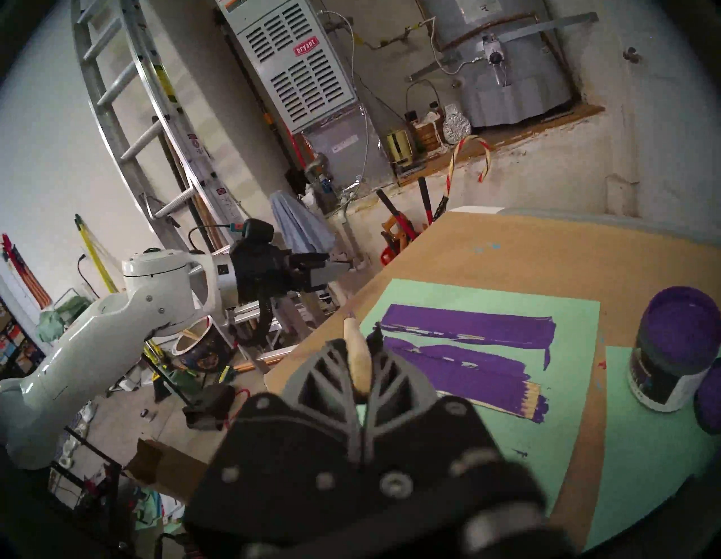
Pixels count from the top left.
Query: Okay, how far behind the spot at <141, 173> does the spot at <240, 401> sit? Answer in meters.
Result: 0.38 metres
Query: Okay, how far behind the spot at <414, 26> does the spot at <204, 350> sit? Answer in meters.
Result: 0.48 metres
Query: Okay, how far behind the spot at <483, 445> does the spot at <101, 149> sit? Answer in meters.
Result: 1.27 metres
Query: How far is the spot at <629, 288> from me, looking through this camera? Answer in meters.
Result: 0.25 metres
